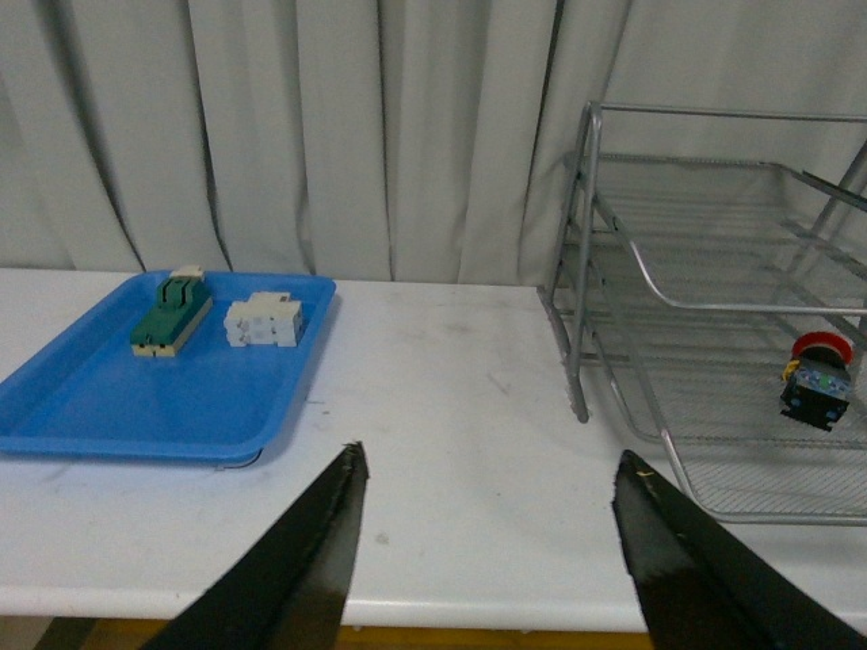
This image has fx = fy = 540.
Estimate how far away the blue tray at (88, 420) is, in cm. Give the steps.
Actual size ≈ 26.7 cm
Opposite edges: (33, 357), (302, 372)
Apparent size = √((302 - 33)² + (372 - 357)²) = 269 px
Depth = focal length × actual size / apparent size = 540 × 26.7 / 269 = 53.6 cm
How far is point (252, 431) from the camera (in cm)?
48.6
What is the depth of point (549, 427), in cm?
50.0
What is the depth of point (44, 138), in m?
0.62
